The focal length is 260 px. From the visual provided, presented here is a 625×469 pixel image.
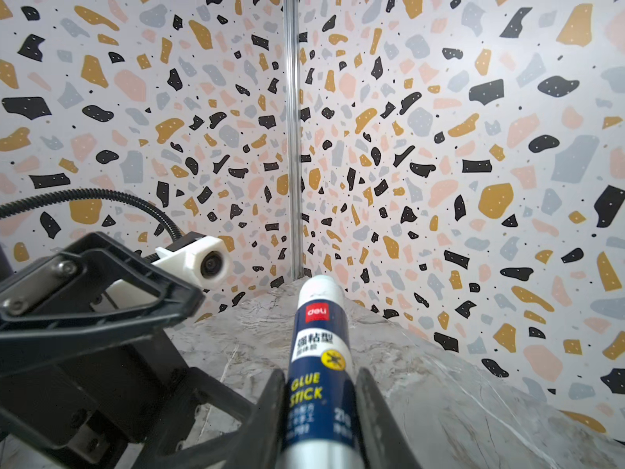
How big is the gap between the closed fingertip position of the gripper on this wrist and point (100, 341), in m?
0.081

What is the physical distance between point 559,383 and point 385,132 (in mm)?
587

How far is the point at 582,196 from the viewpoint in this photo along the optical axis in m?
0.405

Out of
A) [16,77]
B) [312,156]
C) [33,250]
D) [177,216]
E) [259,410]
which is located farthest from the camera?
[312,156]

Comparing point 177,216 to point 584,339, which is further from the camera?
point 177,216

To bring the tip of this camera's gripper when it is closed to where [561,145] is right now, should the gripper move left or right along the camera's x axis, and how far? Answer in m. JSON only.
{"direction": "right", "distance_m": 0.403}

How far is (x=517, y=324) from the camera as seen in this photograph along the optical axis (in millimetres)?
502

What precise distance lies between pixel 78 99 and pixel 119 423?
25.16 inches

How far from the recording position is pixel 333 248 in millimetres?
846

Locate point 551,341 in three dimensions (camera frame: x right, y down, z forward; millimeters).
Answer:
(435, 182, 466)

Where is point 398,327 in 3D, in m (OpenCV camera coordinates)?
(0.222, 0.223, 0.673)

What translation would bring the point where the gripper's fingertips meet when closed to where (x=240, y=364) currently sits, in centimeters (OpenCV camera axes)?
(-15.4, 20.7, 47.1)

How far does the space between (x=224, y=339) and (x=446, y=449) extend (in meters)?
0.485

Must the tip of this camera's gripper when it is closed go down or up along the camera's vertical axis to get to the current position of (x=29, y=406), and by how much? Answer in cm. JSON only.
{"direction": "down", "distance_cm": 1.8}

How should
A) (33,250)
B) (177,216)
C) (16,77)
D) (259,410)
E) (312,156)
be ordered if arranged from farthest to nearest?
1. (312,156)
2. (177,216)
3. (33,250)
4. (16,77)
5. (259,410)

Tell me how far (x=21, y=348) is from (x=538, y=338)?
0.668 meters

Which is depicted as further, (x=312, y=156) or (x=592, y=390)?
(x=312, y=156)

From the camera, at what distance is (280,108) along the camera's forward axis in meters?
0.831

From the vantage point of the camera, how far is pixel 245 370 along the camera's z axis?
0.550 m

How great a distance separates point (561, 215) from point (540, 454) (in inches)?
13.79

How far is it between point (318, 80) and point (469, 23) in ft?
1.311

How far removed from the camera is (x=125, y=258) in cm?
13.1

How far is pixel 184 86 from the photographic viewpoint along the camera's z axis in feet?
2.166

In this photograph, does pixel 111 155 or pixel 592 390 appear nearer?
pixel 592 390

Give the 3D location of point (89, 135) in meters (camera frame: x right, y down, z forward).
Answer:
(-0.465, -0.194, 0.563)

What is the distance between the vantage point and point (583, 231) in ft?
1.348

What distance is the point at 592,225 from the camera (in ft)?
1.316
